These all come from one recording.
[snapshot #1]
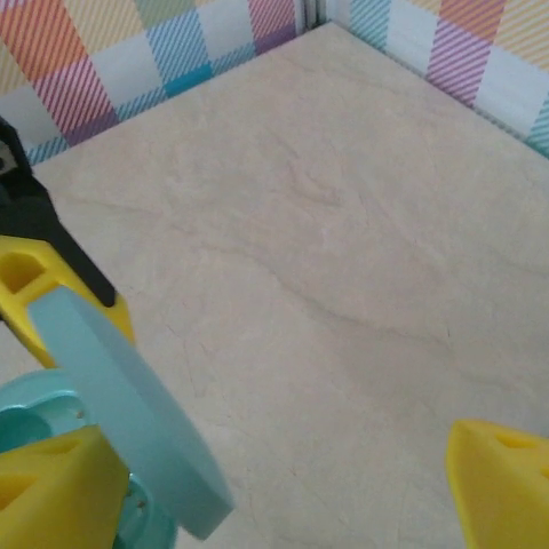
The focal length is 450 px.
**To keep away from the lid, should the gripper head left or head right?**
Right.

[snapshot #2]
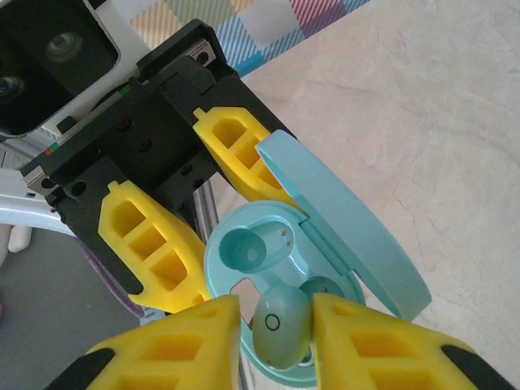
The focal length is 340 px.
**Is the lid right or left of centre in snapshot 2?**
Right.

